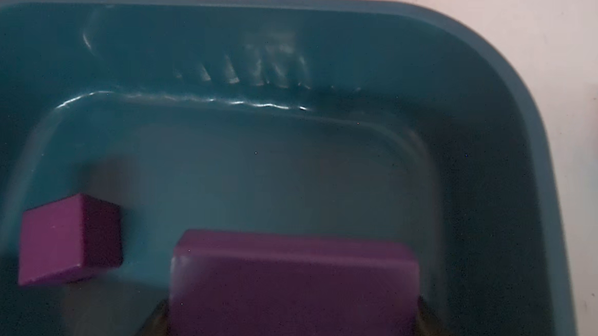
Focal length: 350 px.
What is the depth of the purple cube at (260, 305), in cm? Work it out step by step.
True span ~ 6.1 cm
Edges: (169, 300), (415, 315)
Apparent span = sqrt((415 - 169)**2 + (315 - 300)**2) = 246 px
Depth = focal length * true span / apparent span = 350 * 6.1 / 246 = 8.7 cm
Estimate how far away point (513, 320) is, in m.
0.103
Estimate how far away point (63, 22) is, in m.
0.158
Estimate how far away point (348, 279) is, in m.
0.086
